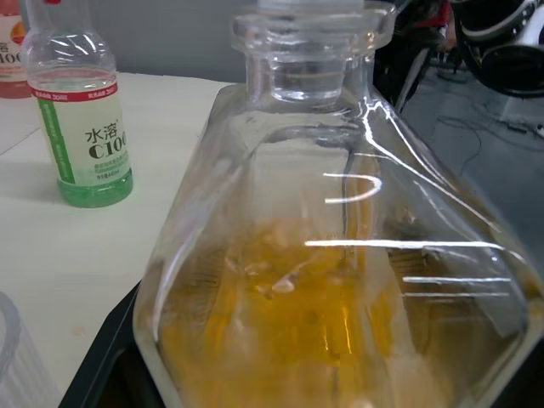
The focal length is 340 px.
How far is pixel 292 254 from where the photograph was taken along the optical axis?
10.2 cm

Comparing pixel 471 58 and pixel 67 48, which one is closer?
pixel 67 48

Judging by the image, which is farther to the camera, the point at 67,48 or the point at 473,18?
the point at 473,18

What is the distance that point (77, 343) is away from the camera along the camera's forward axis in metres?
0.19

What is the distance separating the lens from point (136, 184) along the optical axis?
1.084ft

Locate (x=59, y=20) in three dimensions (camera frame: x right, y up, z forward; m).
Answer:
(-0.146, 0.125, 0.227)

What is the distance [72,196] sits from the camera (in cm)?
28.5

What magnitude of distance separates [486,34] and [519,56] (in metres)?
0.04

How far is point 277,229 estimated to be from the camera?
0.390ft

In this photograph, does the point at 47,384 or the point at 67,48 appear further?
the point at 67,48

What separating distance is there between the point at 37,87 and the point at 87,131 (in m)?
0.04

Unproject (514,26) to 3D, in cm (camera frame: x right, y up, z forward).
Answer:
(20.7, 15.0, 28.1)

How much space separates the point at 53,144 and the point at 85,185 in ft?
0.13

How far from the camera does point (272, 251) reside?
0.11 meters

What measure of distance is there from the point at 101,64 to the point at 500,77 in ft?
1.14

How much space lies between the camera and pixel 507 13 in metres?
0.28

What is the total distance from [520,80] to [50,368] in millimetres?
411

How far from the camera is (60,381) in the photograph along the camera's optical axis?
0.17 metres

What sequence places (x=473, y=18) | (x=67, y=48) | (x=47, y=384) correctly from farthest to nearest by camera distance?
(x=473, y=18) → (x=67, y=48) → (x=47, y=384)

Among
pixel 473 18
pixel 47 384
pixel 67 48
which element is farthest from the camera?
pixel 473 18

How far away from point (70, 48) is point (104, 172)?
97mm

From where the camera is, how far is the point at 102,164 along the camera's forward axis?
27.8 cm

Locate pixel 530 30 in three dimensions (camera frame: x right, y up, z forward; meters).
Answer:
(0.214, 0.143, 0.273)
